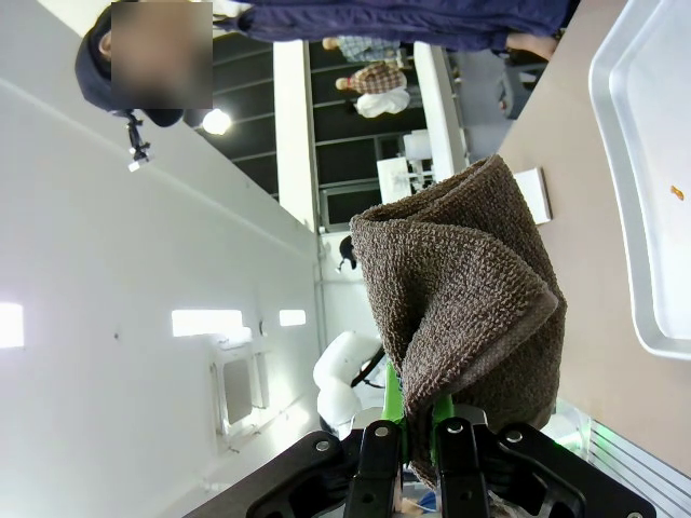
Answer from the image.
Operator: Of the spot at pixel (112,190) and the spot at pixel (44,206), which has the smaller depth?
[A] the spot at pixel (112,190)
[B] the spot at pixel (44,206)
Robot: [B]
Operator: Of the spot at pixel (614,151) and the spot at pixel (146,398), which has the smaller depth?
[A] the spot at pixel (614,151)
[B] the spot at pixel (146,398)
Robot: [A]
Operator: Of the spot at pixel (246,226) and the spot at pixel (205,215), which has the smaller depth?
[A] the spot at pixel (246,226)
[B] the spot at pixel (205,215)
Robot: [B]
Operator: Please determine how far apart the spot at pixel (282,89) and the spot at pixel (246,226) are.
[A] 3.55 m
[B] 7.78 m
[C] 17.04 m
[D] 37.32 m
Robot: [A]
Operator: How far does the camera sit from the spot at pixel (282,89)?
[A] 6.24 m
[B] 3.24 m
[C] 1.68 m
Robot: [A]
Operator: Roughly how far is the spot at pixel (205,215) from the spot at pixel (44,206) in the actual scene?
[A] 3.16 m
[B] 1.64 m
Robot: [B]
